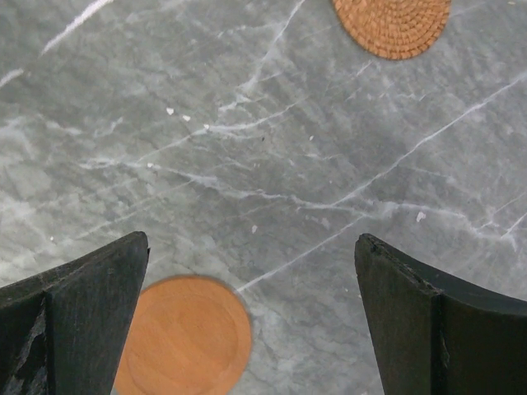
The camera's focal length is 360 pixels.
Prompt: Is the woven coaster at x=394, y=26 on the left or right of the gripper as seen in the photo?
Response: Should be right.

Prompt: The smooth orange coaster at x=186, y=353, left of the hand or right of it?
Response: Confirmed: left.

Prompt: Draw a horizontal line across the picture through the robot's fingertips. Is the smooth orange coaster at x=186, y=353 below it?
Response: Yes.

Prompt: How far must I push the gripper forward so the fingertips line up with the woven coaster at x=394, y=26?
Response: 18.4 cm more.

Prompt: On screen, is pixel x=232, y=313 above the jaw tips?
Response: No.

